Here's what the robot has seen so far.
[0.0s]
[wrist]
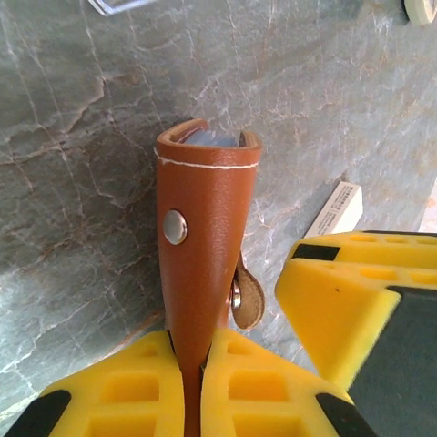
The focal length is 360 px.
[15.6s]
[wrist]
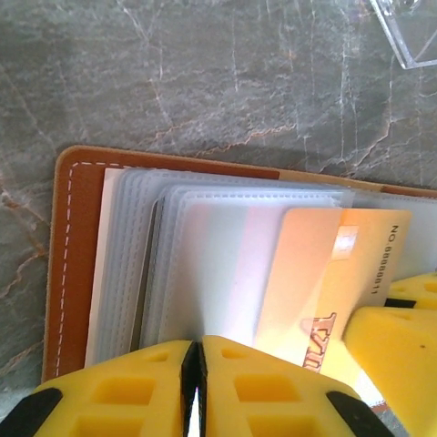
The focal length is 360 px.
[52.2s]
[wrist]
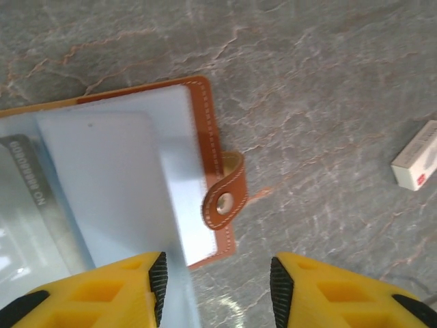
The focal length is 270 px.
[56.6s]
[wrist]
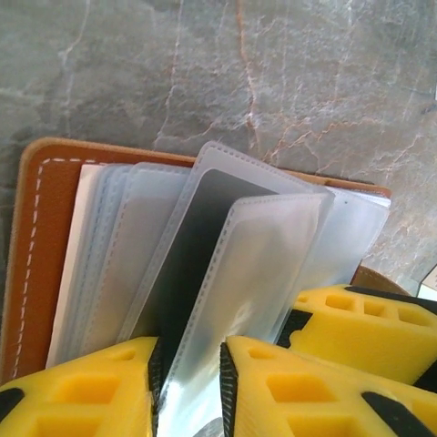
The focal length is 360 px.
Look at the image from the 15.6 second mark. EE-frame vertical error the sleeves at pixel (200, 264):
0.027 meters up
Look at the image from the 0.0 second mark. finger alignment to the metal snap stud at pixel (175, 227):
0.003 meters left, 0.042 meters up
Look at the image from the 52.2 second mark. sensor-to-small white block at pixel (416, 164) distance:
0.216 meters
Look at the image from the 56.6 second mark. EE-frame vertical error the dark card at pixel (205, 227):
0.034 meters up
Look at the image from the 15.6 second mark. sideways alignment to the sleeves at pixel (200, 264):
0.002 meters right
